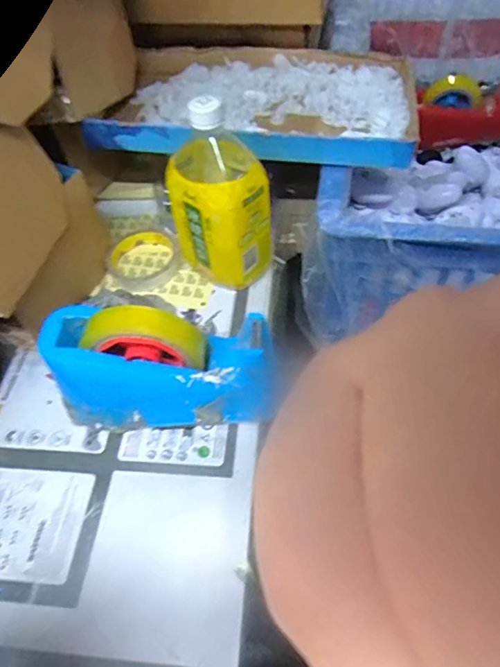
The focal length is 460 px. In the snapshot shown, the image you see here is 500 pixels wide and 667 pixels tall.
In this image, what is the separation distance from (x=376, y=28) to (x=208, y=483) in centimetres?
104.3

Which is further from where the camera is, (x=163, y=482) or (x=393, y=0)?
(x=393, y=0)

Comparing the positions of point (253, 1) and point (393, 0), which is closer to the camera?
point (253, 1)

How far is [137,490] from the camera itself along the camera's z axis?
0.406 meters

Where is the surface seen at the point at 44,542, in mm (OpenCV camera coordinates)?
(-172, 175, 385)

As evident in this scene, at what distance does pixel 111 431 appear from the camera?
43.1cm

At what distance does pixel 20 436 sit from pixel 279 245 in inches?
14.32

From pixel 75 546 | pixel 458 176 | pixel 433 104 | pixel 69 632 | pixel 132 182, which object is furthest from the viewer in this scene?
pixel 433 104

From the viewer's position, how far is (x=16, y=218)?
1.369ft

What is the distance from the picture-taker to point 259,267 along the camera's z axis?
1.707ft

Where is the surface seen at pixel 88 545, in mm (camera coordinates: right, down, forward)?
(-134, 177, 383)

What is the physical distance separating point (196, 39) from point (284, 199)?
27.1cm

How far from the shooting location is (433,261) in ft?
1.538

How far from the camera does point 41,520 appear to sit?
1.299ft

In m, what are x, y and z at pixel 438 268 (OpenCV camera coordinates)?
(0.195, -0.067, 0.476)

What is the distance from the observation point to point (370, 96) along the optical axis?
55.7 cm

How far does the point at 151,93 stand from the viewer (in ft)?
1.898

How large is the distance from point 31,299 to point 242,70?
1.295 ft

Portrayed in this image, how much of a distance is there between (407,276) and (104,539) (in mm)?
387

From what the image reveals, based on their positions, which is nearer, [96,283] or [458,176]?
[96,283]

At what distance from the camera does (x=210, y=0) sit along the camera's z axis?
0.557m

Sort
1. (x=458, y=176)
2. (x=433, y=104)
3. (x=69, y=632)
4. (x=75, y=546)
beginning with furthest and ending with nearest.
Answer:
(x=433, y=104) > (x=458, y=176) > (x=75, y=546) > (x=69, y=632)

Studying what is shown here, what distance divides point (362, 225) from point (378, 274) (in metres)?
0.069
